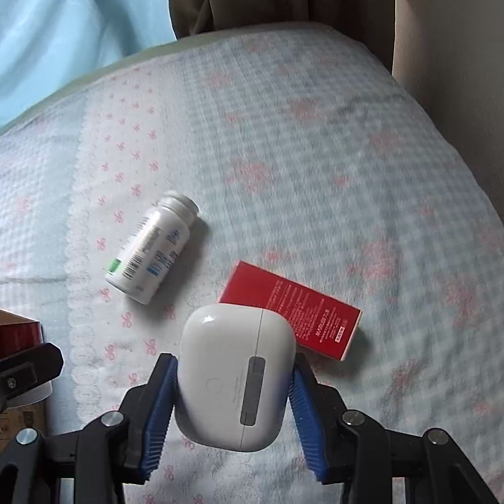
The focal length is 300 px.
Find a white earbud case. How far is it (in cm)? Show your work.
Location: (235, 360)
Endpoints: (178, 369), (289, 385)
Size in pixels = sqrt((289 - 178)^2 + (385 - 369)^2) = 112 px
Real size ≈ 3.9 cm
Depth = focal length * real size / size in pixels = 300 * 3.9 / 112 = 10.4 cm
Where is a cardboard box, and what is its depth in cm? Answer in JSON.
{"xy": [0, 317], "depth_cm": 23.0}
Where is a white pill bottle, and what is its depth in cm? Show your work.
Location: (150, 252)
Endpoints: (134, 231), (176, 258)
Size in pixels = sqrt((176 - 134)^2 + (258 - 231)^2) = 50 px
Real size ≈ 4.5 cm
Depth = focal length * real size / size in pixels = 300 * 4.5 / 50 = 27.0 cm
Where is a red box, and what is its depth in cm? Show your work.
Location: (324, 323)
Endpoints: (227, 283), (353, 337)
Size in pixels = sqrt((353 - 227)^2 + (337 - 283)^2) = 137 px
Real size ≈ 10.2 cm
Depth = focal length * real size / size in pixels = 300 * 10.2 / 137 = 22.3 cm
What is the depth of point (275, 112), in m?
0.316
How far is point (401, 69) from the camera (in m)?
0.447
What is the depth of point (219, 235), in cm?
28.2
